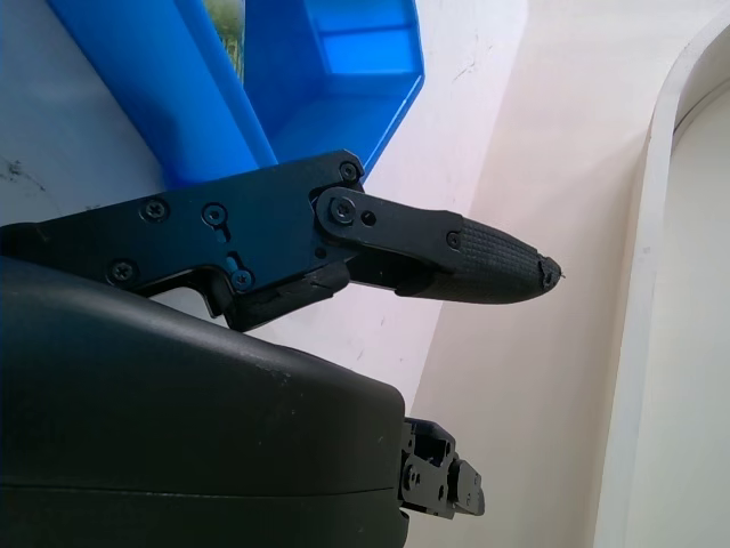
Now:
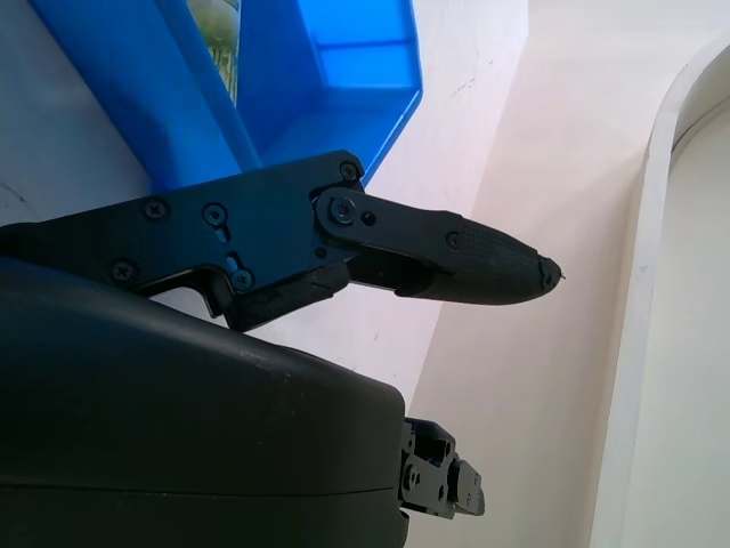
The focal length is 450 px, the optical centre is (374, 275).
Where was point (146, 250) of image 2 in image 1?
on the gripper
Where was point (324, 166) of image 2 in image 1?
on the gripper
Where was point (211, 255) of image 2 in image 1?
on the gripper
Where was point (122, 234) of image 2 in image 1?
on the gripper
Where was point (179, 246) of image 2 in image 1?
on the gripper
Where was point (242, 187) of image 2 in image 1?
on the gripper
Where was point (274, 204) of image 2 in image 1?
on the gripper
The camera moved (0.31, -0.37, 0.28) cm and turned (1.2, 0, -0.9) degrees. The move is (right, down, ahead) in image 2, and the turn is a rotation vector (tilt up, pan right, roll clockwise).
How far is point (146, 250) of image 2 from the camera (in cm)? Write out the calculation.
In image 1: it moves with the camera, so can't triangulate
Depth ≈ 7.3 cm
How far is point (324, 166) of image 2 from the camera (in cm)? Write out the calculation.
In image 1: it moves with the camera, so can't triangulate
Depth ≈ 9.0 cm
